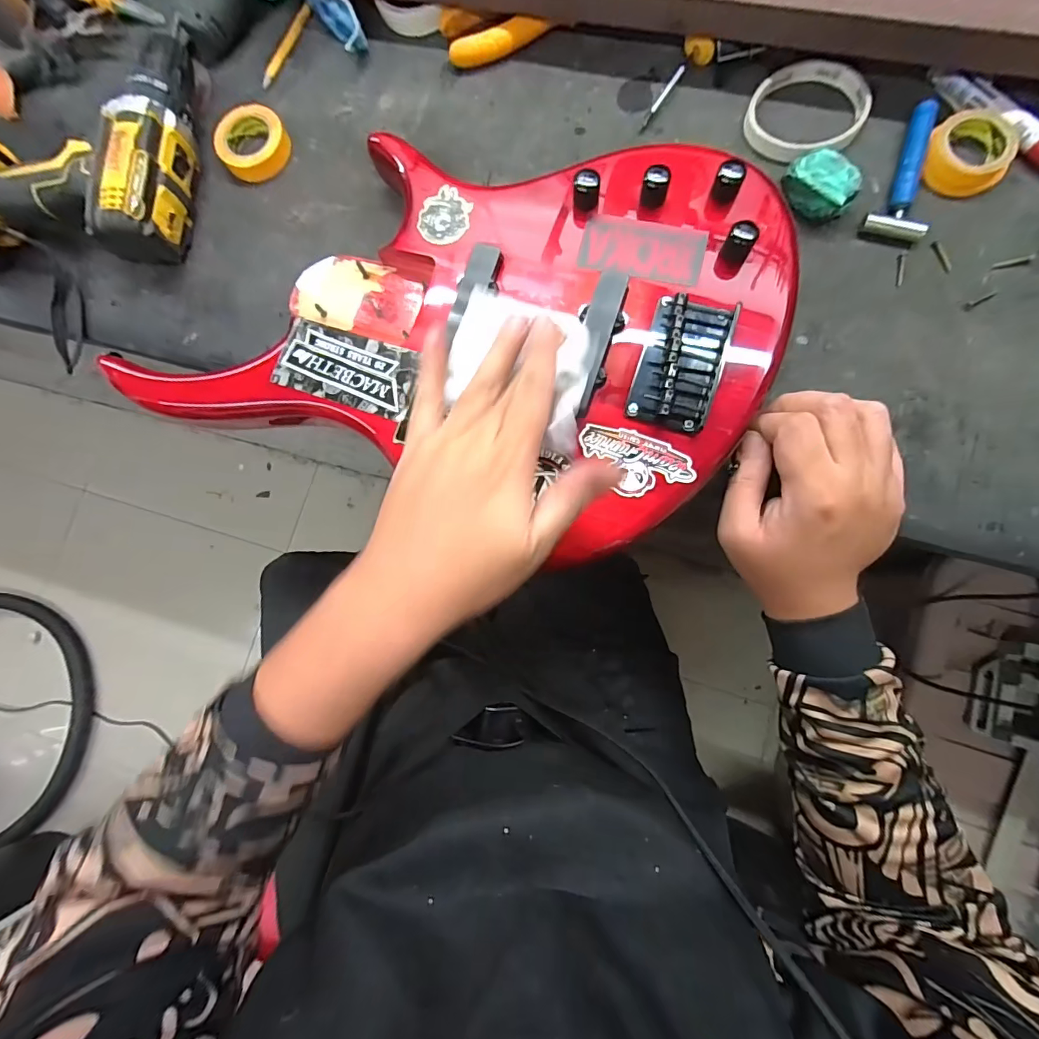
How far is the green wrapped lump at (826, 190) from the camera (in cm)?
33.0
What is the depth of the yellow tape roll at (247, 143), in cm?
39.0
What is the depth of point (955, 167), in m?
0.32
